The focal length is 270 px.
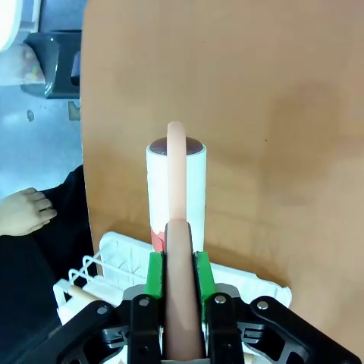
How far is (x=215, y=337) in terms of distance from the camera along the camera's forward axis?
0.267 ft

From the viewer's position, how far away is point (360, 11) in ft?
0.642

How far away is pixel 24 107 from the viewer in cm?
150.2

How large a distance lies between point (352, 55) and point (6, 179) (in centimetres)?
234.9

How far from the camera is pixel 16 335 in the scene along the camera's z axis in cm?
46.1

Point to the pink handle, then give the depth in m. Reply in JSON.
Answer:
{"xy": [178, 228], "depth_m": 0.153}

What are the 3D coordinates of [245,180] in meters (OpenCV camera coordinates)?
(0.076, -0.001, 0.325)

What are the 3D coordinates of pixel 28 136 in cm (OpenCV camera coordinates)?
(-99.9, -29.9, 157.9)

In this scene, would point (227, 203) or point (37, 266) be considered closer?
point (227, 203)

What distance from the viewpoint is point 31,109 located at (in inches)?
58.23

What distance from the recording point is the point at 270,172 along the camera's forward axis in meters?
0.307

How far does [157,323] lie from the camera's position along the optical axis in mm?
90

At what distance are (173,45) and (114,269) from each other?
0.341 metres

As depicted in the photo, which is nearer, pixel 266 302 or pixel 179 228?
pixel 266 302

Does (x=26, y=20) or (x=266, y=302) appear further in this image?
(x=26, y=20)

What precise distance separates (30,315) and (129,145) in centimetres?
45.2

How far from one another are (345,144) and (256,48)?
14.0cm

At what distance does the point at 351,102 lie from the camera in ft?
0.778
